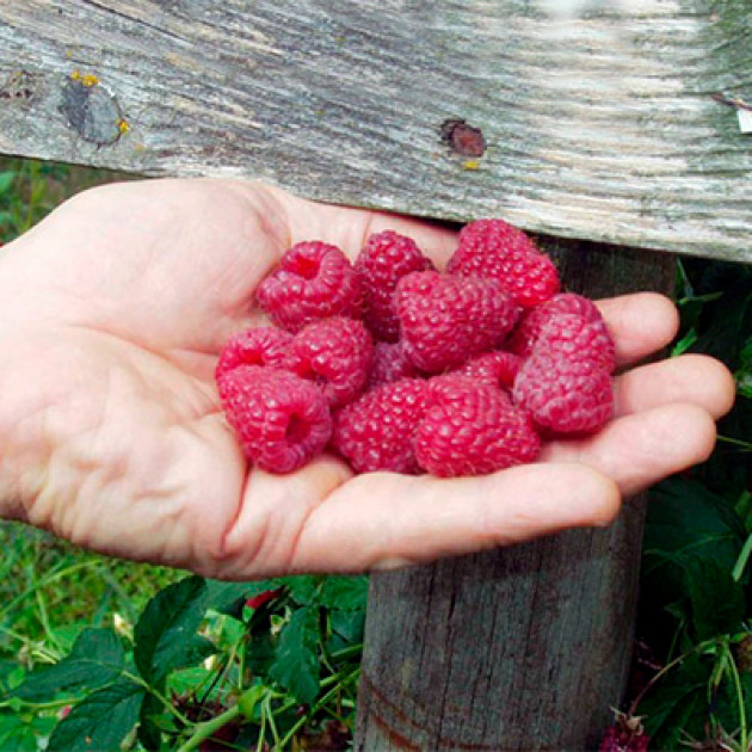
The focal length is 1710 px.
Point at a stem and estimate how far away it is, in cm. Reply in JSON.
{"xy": [666, 671], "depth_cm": 41.3}
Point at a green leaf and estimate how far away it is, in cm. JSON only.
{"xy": [78, 667], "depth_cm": 40.4}
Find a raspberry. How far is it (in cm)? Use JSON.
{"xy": [472, 430], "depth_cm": 33.9}
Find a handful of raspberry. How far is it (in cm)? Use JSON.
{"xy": [417, 359], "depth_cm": 37.7}
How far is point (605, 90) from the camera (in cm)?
37.0
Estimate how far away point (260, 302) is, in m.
0.389
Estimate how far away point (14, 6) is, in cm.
40.0
